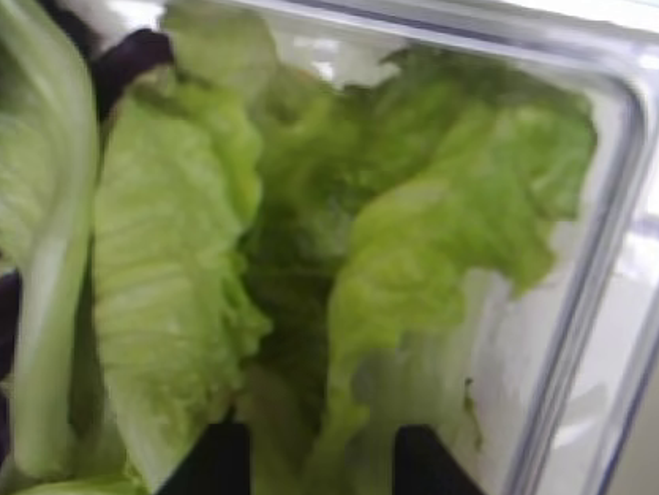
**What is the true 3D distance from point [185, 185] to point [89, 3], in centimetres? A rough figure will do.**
About 5 centimeters, straight-line.

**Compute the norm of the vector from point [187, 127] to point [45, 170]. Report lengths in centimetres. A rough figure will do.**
Roughly 4 centimeters in a straight line.

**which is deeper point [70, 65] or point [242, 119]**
point [70, 65]

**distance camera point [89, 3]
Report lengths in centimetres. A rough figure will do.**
The depth is 14 centimeters.

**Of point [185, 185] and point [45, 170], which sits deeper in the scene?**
That's point [45, 170].

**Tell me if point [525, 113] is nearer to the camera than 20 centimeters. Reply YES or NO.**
YES.

